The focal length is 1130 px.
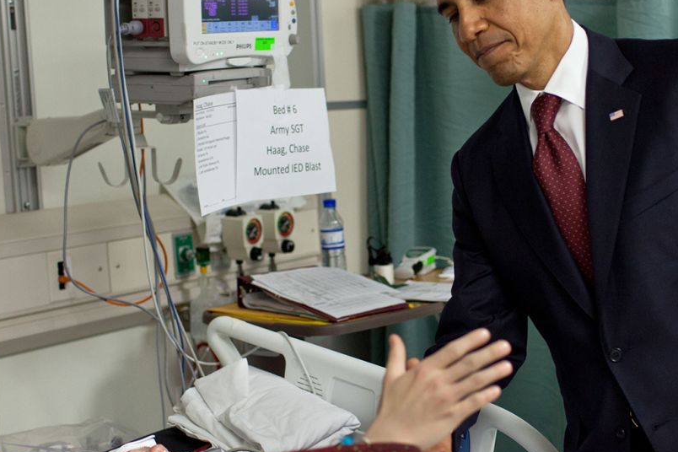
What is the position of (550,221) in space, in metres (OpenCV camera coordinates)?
(0.35, -0.01, 1.84)

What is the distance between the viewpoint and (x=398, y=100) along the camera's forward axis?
3.36 metres

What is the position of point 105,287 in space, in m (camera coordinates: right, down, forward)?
(-0.59, 0.16, 2.92)

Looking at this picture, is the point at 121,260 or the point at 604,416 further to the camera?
the point at 121,260

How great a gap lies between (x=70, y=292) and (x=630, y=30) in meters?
1.54

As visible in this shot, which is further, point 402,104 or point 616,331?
point 402,104

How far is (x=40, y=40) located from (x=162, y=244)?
609mm

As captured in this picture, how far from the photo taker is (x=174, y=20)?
7.81 ft

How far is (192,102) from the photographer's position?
2444mm

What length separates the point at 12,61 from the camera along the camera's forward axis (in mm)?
2918

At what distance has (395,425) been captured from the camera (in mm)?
1512

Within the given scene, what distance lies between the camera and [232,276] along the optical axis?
3268mm

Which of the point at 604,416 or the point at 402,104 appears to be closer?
the point at 604,416

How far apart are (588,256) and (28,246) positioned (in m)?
1.47

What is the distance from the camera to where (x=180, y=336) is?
2.86 m

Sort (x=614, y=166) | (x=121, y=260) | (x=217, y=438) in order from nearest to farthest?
(x=614, y=166) < (x=217, y=438) < (x=121, y=260)

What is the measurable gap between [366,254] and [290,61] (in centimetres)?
66

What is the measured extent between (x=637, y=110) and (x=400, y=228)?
1.70 meters

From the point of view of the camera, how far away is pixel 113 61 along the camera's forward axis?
98.0 inches

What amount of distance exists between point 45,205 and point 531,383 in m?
1.41

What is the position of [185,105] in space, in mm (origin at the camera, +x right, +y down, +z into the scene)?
(-327, -258, 2475)

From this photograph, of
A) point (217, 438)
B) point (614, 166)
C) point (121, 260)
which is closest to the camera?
point (614, 166)

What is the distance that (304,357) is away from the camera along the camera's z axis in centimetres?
243
